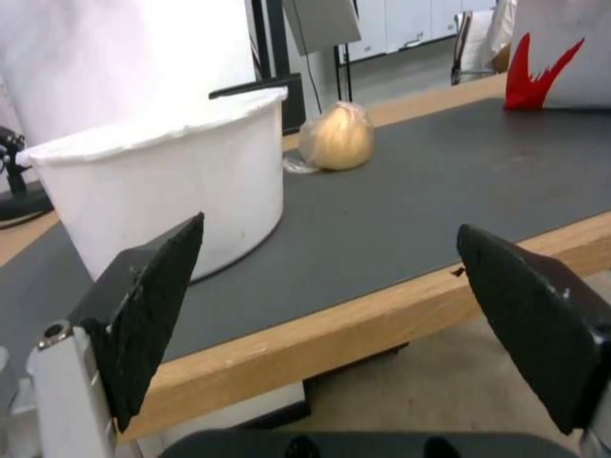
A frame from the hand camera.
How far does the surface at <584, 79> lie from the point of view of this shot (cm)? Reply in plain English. Estimated at 39.8 cm.
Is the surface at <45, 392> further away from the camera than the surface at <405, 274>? no
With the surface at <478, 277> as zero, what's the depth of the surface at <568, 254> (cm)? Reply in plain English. 9.4 cm farther.
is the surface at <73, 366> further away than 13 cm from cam no
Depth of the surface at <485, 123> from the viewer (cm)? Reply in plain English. I'd say 45.7 cm.
